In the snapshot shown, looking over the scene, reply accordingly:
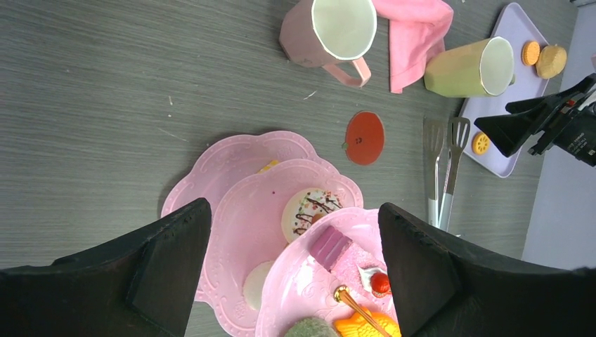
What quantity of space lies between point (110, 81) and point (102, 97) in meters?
0.02

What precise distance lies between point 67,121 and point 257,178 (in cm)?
21.2

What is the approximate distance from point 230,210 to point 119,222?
15.7cm

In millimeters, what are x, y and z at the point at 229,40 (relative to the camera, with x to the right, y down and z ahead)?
(-85, -162, 376)

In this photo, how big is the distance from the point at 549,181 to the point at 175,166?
0.86m

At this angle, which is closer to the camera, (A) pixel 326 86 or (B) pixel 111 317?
(B) pixel 111 317

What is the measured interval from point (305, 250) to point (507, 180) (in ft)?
2.20

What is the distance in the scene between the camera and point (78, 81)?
1.035ft

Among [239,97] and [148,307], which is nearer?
[148,307]

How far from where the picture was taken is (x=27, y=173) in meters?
0.31

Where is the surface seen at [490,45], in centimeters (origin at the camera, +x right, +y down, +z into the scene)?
(27.7, -18.0, 43.2)

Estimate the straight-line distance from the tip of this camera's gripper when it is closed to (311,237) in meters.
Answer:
0.07

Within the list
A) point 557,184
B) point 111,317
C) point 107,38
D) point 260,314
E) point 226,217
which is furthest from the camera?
point 557,184

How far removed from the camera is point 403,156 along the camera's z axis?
53.4 cm

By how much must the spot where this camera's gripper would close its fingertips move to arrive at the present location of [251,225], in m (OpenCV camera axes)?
(-0.045, 0.039, 0.163)

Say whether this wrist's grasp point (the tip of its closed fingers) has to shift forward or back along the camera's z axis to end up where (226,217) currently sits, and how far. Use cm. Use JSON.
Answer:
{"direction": "forward", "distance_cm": 14.5}

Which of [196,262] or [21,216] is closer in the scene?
[196,262]

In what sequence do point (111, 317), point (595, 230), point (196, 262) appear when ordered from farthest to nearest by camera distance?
point (595, 230)
point (196, 262)
point (111, 317)

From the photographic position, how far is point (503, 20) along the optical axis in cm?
58.6

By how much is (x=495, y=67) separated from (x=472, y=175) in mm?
251

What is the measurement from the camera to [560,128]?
402mm

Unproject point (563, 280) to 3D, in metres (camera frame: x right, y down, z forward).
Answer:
(0.041, 0.017, 0.046)

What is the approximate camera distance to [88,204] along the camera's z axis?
33.7 centimetres

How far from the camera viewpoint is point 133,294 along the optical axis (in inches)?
3.10

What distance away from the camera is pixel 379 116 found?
497mm

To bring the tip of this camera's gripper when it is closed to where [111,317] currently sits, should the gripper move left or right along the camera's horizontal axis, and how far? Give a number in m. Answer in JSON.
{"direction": "left", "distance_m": 0.041}

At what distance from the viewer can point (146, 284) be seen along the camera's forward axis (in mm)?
86
